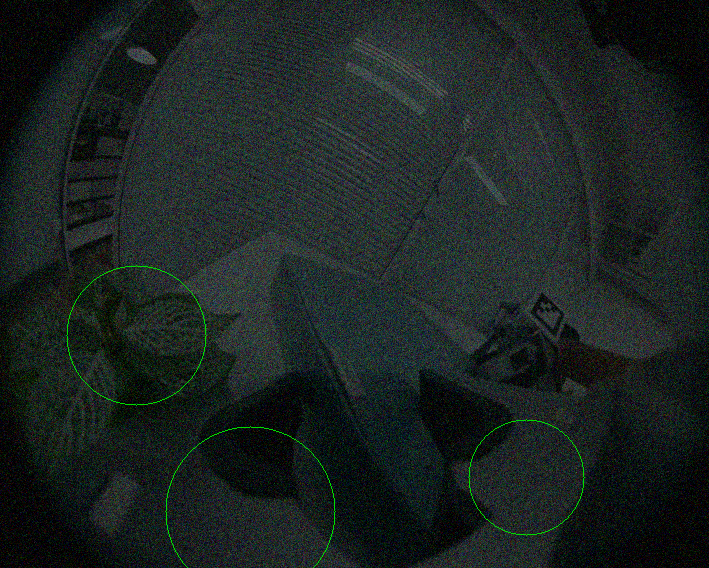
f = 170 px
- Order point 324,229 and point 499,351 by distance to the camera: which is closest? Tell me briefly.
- Point 499,351, by the look of it.
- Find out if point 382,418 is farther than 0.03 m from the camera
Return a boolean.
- True
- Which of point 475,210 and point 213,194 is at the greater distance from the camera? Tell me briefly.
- point 475,210
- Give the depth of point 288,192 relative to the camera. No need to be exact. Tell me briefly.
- Depth: 0.42 m.
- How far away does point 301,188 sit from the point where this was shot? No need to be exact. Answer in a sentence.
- Point 301,188 sits about 0.43 m away.
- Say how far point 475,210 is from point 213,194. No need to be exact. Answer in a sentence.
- That's roughly 0.90 m.
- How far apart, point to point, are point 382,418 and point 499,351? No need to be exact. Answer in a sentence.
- I'd say 0.26 m.
